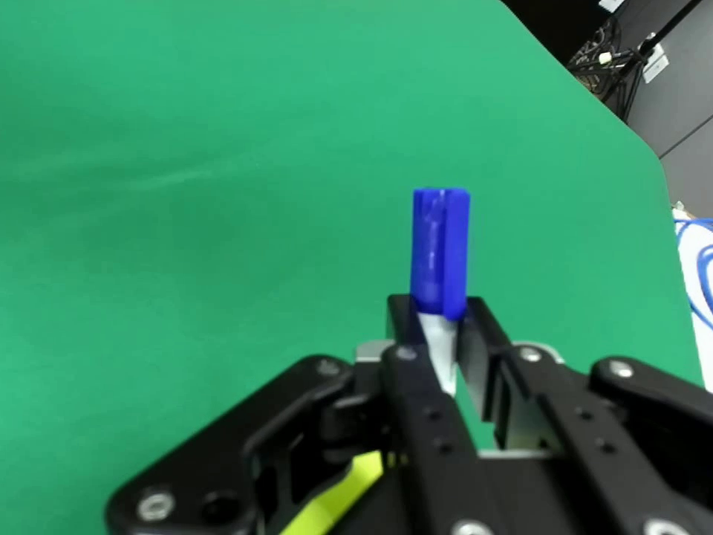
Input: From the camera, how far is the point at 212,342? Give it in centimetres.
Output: 30.8 centimeters
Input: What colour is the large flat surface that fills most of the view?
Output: Green
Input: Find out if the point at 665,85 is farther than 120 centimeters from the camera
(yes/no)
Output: yes
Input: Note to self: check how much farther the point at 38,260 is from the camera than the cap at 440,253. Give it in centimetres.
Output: 12.7 centimeters
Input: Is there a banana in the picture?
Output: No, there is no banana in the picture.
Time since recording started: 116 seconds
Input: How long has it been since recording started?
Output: It has been 116 seconds since recording started.
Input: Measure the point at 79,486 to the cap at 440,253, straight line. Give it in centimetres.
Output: 19.8 centimeters
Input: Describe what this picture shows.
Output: A black gripper holds a marker with a blue cap above a green surface, with some cables visible in the upper right corner.
